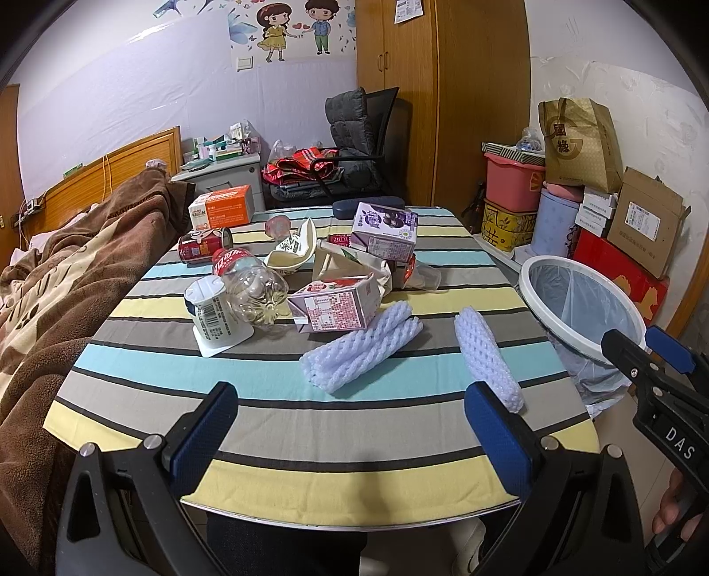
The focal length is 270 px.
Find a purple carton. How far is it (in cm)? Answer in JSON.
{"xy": [385, 235], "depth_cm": 27.5}
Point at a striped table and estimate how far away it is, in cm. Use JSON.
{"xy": [310, 448], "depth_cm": 16.9}
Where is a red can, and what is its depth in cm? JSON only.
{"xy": [204, 244], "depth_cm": 36.0}
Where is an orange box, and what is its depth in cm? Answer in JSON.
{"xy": [222, 208], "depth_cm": 47.4}
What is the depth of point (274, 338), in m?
0.26
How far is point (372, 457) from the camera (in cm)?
16.4
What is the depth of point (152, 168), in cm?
81.7
